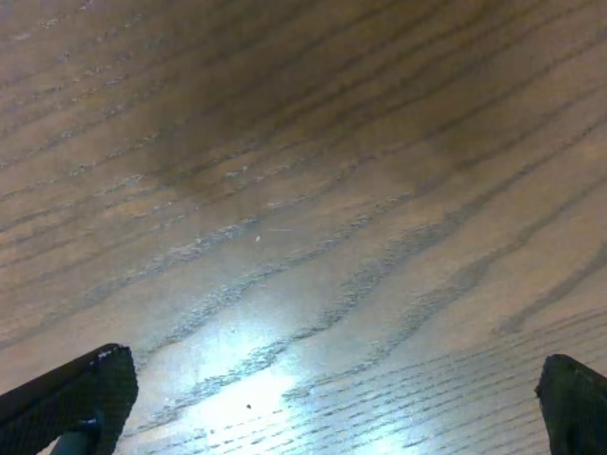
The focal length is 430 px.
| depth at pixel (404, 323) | 15.0 centimetres |
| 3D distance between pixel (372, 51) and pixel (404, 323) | 9.2 centimetres |
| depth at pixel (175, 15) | 13.5 centimetres |
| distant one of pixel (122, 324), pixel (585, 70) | pixel (122, 324) |
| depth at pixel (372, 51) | 13.3 centimetres |
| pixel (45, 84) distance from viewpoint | 14.1 centimetres |
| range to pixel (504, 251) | 14.3 centimetres |
